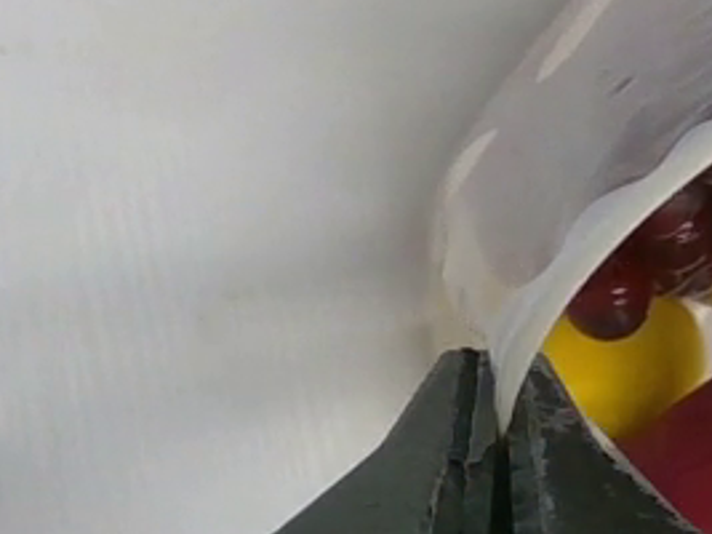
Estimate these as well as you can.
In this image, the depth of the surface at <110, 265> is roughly 15 in.
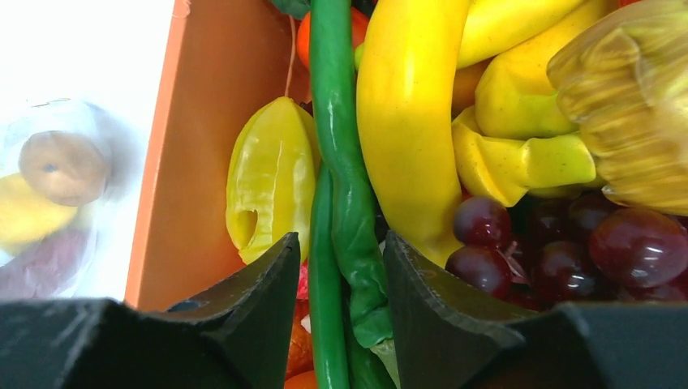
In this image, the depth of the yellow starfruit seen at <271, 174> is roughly 7 in.
